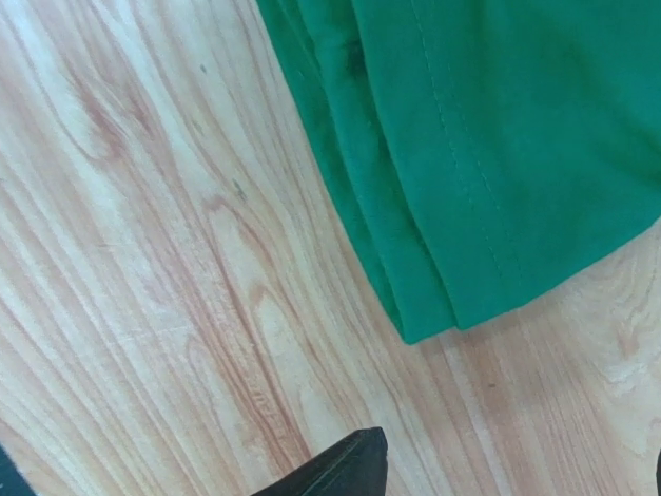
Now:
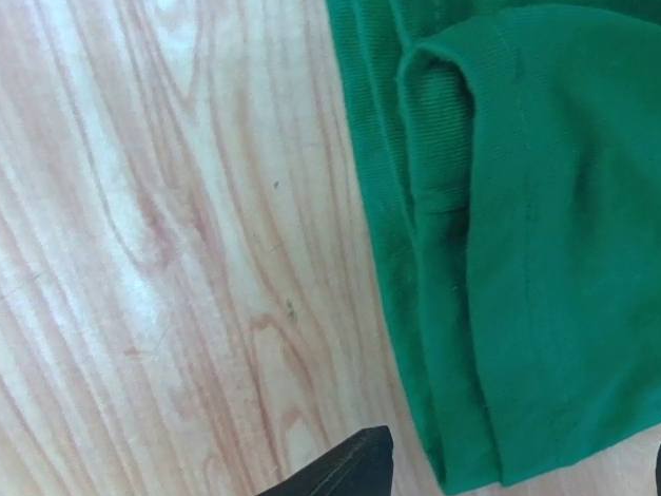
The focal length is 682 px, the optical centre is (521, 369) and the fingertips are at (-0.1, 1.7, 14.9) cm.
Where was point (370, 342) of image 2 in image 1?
[318, 214]
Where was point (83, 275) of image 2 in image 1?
[44, 176]
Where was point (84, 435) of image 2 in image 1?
[72, 328]
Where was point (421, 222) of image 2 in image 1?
[322, 59]
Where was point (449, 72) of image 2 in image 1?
out of view
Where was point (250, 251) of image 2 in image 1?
[191, 136]
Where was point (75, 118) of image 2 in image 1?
[8, 24]
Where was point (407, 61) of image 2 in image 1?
out of view
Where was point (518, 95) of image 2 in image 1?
out of view
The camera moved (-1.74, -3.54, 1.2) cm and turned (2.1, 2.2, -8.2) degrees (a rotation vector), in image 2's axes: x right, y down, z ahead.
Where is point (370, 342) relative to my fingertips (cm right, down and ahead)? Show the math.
In image 1: (318, 214)
Lens distortion: small
Without the rotation = (318, 214) rotated by (-2.1, -2.2, 8.2) degrees = (314, 209)
Parallax in y = 209 - 342 = -133 px
Pixels from centre = 209 - 369 = -160 px
Depth = (focal length * move down - pixels from centre * move ahead) / parallax = (682 * (-3.54) - (-160) * 1.2) / (-133) = (-2414.28 - (-192)) / (-133) = -2222.28 / (-133) = 16.7 cm
Right of the camera = (x - centre x) * depth / focal length = (370 - 521) * 16.7 / 682 = -3.7 cm
Down from the camera = (y - centre y) * depth / focal length = (342 - 369) * 16.7 / 682 = -0.7 cm
Offset = (right, down, depth) - fingertips = (-3.7, -0.7, 16.7) - (-0.1, 1.7, 14.9) = (-3.6, -2.4, 1.8) cm
Would the fingertips close on that exact spot? no
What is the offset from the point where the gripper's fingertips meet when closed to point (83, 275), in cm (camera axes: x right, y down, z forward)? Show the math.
In image 1: (44, 176)
Lens distortion: small
Without the rotation = (44, 176) rotated by (-2.1, -2.2, 8.2) degrees = (41, 129)
Parallax in y = 129 - 275 = -146 px
Pixels from centre = 129 - 369 = -240 px
Depth = (focal length * move down - pixels from centre * move ahead) / parallax = (682 * (-3.54) - (-240) * 1.2) / (-146) = (-2414.28 - (-288)) / (-146) = -2126.28 / (-146) = 14.6 cm
Right of the camera = (x - centre x) * depth / focal length = (83 - 521) * 14.6 / 682 = -9.4 cm
Down from the camera = (y - centre y) * depth / focal length = (275 - 369) * 14.6 / 682 = -2.0 cm
Offset = (right, down, depth) - fingertips = (-9.4, -2.0, 14.6) - (-0.1, 1.7, 14.9) = (-9.3, -3.7, -0.3) cm
Would the fingertips close on that exact spot? no
